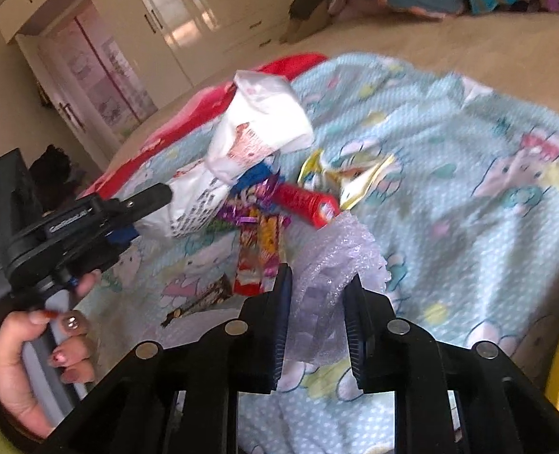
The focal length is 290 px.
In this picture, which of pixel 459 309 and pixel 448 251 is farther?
pixel 448 251

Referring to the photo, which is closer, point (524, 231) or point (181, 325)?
point (524, 231)

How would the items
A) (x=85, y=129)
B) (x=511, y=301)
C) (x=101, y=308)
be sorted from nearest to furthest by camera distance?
(x=511, y=301), (x=101, y=308), (x=85, y=129)

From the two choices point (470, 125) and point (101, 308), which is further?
point (101, 308)

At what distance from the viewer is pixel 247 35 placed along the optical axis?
7.595 ft

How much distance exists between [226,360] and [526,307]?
0.633 ft

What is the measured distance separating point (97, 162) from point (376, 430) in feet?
9.662

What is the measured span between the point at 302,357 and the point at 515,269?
6.40 inches

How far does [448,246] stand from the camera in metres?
0.195

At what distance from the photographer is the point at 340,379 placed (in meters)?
0.183

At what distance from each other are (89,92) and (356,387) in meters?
3.967

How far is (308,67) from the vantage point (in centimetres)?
63.4

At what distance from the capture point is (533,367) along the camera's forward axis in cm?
13.1

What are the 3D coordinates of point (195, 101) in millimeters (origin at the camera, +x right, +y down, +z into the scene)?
(-288, -409, 885)

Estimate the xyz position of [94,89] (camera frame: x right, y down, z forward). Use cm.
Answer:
(-234.4, -160.7, 279.9)

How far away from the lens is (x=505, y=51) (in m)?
0.382

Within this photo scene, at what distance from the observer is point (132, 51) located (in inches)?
81.76

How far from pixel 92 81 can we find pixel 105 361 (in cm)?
374.3

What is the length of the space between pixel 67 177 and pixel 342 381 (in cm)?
241.7

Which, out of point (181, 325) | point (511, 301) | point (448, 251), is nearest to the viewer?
point (511, 301)

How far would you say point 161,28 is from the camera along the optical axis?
2041mm

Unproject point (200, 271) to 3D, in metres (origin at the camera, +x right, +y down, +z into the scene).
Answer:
(-0.089, 0.051, 0.322)

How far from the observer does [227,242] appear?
1.106 feet
